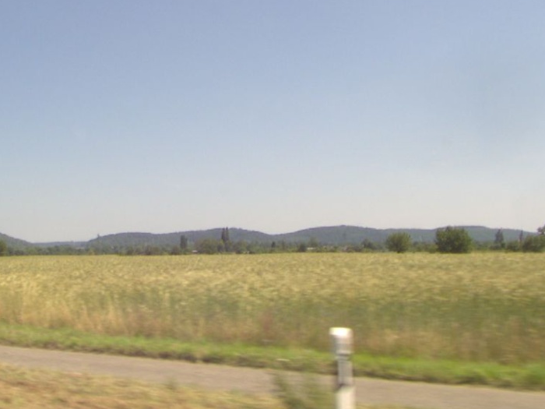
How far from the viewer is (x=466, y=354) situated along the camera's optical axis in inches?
501

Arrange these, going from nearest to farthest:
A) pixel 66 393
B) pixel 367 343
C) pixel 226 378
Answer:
pixel 66 393 → pixel 226 378 → pixel 367 343

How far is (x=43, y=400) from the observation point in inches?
315

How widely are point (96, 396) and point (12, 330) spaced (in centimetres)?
883

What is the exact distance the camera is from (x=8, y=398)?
7937 mm

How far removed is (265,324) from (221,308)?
1889 millimetres

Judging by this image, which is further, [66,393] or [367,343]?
[367,343]

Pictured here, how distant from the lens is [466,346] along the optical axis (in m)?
13.0

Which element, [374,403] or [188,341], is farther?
[188,341]

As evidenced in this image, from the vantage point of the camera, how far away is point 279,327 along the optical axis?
14730 millimetres

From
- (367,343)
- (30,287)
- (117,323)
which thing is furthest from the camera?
(30,287)

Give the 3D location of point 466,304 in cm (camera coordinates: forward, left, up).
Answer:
(1393, -333, -172)

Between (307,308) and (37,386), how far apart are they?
6807 mm

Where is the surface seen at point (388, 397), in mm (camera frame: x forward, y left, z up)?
(9706, -1422, -2325)

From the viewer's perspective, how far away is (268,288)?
53.9ft

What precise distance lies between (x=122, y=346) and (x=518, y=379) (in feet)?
22.0

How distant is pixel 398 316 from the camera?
46.6ft

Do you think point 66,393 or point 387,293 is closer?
point 66,393

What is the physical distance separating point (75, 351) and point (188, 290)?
3449 millimetres

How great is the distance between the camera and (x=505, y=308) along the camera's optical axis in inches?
517

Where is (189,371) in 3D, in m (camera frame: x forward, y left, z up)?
(11.76, 1.31, -2.50)

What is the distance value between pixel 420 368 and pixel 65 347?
6.73 meters

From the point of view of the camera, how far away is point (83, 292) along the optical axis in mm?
18652
